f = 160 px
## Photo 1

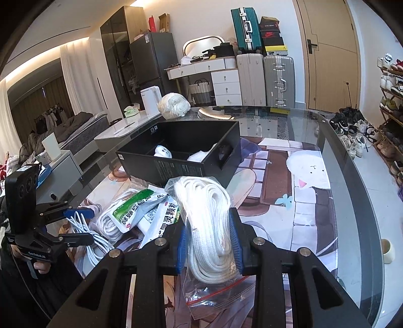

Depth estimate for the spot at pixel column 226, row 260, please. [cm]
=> ~9.9 cm.
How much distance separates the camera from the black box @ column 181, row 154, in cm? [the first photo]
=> ~32.0 cm.
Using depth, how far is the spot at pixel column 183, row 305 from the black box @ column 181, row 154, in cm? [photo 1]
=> ~27.3 cm.
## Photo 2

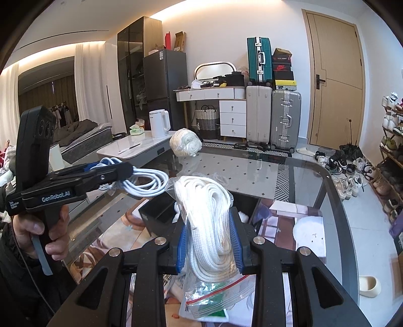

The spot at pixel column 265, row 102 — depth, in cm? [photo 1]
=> ~161.4 cm.
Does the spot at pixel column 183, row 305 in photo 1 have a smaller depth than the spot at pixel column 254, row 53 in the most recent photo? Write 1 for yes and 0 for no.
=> 1
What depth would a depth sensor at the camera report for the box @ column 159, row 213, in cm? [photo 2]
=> ~28.7 cm.
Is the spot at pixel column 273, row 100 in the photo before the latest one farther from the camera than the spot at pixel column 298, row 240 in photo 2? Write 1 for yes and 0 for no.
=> 1
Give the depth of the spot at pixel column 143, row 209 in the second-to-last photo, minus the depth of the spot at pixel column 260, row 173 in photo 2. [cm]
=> -31.3 cm.
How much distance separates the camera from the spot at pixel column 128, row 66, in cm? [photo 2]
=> ~207.9 cm.
